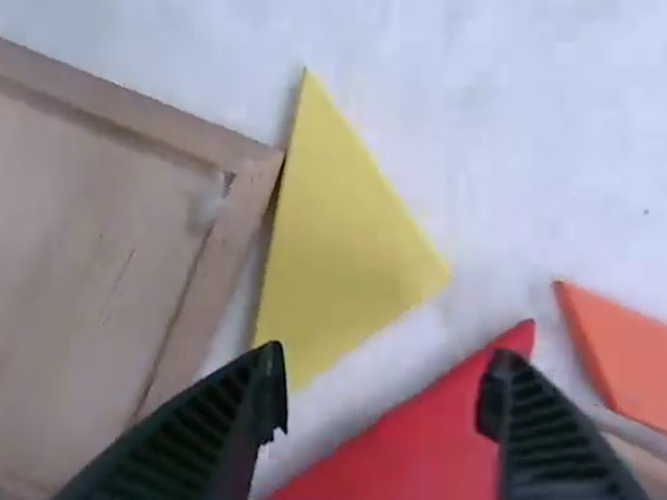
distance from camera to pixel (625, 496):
3.4 inches.
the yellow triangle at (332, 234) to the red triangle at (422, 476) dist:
2.6 inches.
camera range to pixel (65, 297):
6.7 inches.
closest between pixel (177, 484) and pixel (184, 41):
Pixel (177, 484).
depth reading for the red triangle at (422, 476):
6.1 inches.
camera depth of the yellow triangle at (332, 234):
6.4 inches.
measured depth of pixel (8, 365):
6.7 inches.
